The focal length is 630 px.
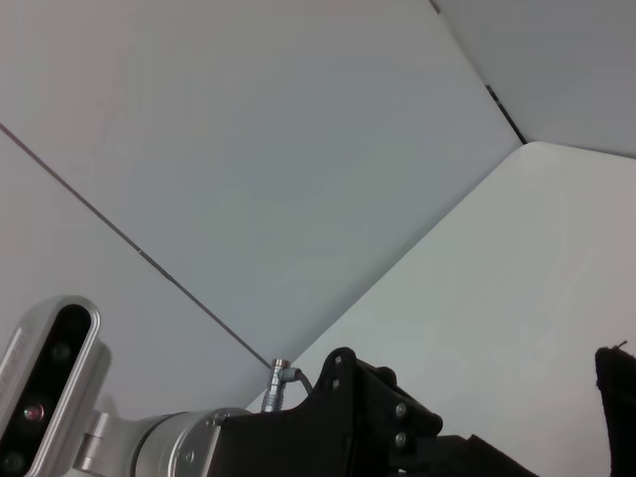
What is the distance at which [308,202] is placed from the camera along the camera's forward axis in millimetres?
700

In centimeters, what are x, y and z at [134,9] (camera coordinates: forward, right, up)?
(57.4, -16.3, 20.3)

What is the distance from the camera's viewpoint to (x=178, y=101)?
614 millimetres

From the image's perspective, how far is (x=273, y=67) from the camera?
0.637m

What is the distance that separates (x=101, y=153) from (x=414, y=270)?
35.1 cm

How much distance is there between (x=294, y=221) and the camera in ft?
2.302

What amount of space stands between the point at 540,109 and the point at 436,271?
20.8 cm

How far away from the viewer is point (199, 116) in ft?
2.052

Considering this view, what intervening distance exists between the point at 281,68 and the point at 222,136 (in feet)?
0.293

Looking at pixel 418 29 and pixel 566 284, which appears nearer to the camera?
pixel 566 284

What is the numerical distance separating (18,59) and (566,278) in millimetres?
505

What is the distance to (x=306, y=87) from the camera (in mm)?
656

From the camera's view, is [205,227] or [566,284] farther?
[205,227]

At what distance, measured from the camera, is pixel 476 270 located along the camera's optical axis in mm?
641

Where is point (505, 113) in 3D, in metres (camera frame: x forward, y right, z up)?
(0.756, 0.222, 0.148)

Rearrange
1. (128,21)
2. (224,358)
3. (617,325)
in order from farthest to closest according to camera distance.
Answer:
(224,358), (128,21), (617,325)

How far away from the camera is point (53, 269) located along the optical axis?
24.58 inches

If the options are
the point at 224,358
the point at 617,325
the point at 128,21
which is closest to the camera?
the point at 617,325

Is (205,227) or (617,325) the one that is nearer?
(617,325)

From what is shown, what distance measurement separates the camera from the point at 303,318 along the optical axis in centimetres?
74.8

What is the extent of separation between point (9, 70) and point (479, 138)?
49.8cm

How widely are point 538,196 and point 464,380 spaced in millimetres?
228

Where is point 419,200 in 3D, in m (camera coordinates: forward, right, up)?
(0.753, 0.121, 0.046)
